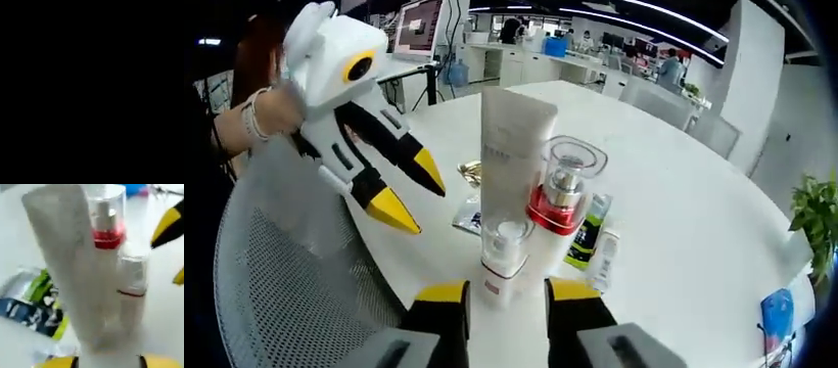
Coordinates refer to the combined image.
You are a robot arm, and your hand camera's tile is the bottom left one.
What distance is the tall white tube near (69, 248) from the camera at? (in inches) Leave out the unit. 4.4
How far off is the spot at (16, 252) from whoever took this picture? (in inches) Leave out the unit. 15.5
Which is closest to the camera between the spot at (170, 216) and the spot at (8, 309)? spot at (170, 216)
Is it the spot at (116, 209) or the spot at (71, 259) that's closer to the camera? spot at (71, 259)
How far back from the lens is the spot at (93, 286)? (in inches) Leave out the unit. 5.7
Need depth of the spot at (129, 232) from the camera. (in inches) Leave out the unit. 15.9
